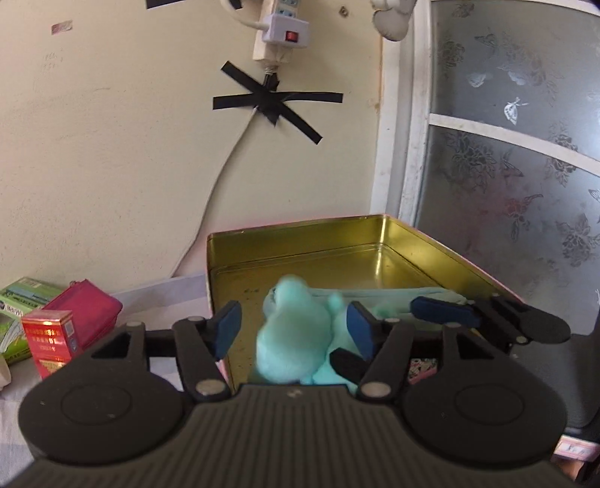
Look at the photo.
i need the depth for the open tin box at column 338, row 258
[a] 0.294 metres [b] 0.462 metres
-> b
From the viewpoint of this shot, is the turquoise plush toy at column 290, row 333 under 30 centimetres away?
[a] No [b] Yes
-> b
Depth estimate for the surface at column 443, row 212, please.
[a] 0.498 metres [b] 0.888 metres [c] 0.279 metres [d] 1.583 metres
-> a
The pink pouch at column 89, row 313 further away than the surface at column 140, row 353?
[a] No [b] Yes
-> b
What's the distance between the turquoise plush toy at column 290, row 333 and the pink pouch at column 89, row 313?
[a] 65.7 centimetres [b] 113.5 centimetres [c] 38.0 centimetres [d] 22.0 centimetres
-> d
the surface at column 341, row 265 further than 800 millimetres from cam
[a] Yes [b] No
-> b
